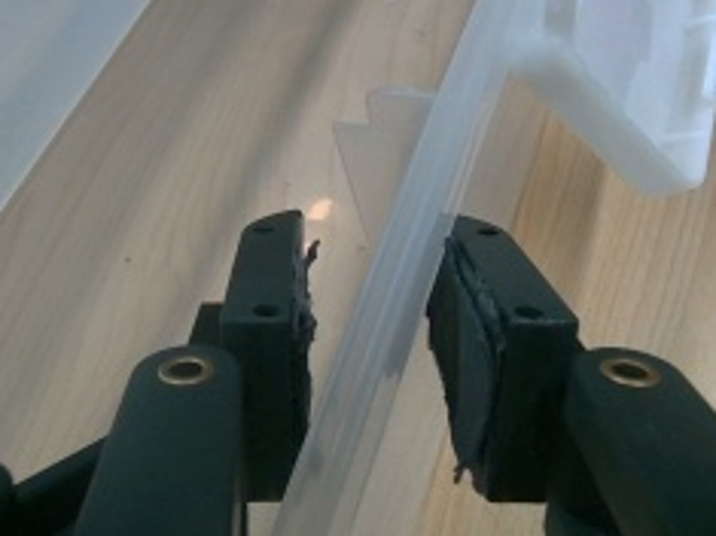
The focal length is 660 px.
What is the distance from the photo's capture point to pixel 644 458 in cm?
6.3

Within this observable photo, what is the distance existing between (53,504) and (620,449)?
5.7 centimetres

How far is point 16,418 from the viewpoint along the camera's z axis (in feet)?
0.634

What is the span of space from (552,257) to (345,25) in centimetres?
12.9

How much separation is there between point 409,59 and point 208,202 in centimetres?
9.0

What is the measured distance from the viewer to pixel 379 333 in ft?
0.302

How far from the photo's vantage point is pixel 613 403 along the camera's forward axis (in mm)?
71

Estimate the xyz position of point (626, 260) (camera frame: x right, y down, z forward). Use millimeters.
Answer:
(74, -2, 186)

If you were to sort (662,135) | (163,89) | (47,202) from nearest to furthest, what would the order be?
1. (662,135)
2. (47,202)
3. (163,89)

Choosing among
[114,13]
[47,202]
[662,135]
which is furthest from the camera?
[114,13]

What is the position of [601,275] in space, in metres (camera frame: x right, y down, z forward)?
(0.067, 0.002, 0.185)

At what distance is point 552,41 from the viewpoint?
3.86 inches

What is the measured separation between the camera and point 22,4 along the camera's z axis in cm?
29.7

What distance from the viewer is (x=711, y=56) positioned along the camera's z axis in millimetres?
139

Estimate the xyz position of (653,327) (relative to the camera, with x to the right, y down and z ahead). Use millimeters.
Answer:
(76, 15, 175)

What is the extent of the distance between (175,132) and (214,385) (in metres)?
0.189

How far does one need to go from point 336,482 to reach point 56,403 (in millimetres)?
141

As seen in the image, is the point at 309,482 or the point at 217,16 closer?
the point at 309,482

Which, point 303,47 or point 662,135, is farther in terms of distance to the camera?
point 303,47

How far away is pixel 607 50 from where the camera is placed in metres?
0.111

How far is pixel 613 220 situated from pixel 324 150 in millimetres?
95

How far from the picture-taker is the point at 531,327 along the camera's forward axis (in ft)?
0.259

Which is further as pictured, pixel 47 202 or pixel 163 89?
pixel 163 89
